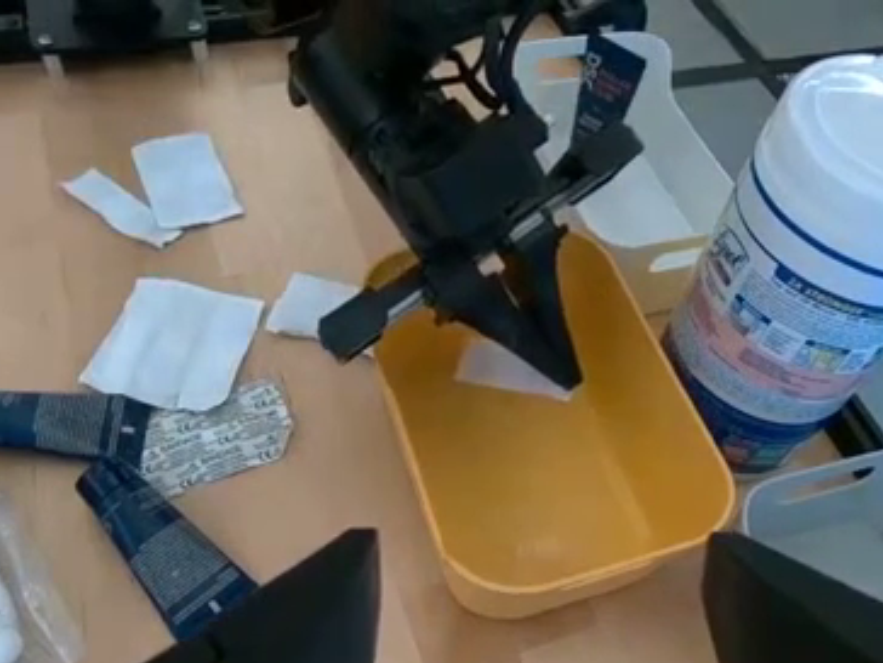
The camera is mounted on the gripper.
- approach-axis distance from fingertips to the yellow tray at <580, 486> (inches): 12.5
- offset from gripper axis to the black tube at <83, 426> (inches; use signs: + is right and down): [-8.8, 3.6]
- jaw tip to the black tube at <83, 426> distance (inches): 15.2
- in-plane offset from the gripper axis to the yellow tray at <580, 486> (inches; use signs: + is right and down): [1.9, 5.2]
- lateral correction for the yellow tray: right
